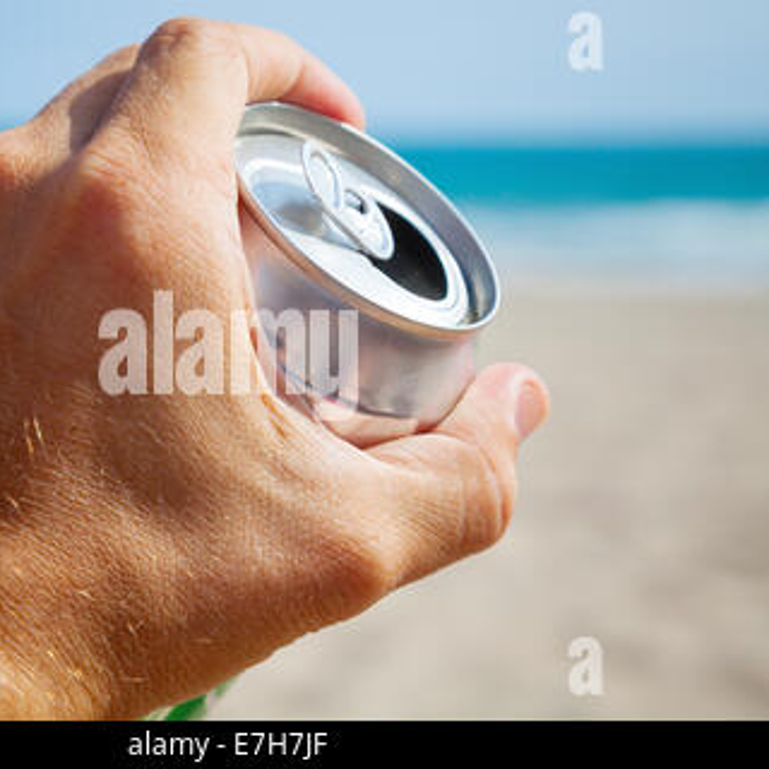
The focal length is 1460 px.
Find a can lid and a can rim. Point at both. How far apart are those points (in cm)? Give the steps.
Can lid: pixel (361, 219), depth ≈ 26.4 cm
Can rim: pixel (332, 279), depth ≈ 23.9 cm
Offset across the image ≈ 1.4 cm
Depth offset = 26.4 − 23.9 = 2.5 cm
Total distance = √(offset across the image² + depth offset²) = √(1.4² + 2.5²) = 2.9 cm
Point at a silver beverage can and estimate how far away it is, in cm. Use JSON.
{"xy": [356, 275], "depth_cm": 25.5}
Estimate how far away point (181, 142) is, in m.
0.233
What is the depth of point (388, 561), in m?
0.241
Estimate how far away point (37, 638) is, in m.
0.221
